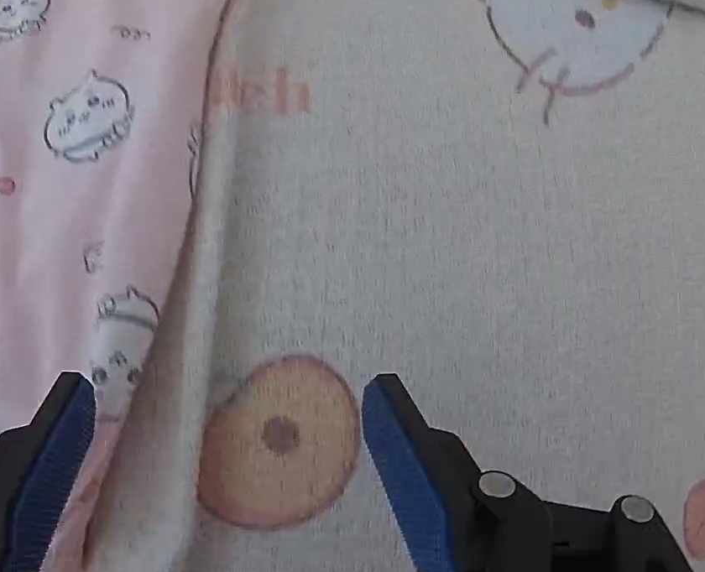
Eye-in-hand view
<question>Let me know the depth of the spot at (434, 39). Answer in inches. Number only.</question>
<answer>7.0</answer>
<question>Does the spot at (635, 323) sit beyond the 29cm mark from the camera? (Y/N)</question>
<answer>N</answer>
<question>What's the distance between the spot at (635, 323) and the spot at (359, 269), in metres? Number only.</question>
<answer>0.099</answer>
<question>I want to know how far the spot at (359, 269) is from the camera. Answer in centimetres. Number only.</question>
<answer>16.3</answer>
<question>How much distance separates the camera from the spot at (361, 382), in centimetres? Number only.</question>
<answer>15.5</answer>
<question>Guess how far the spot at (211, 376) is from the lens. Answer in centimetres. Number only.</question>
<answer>15.4</answer>
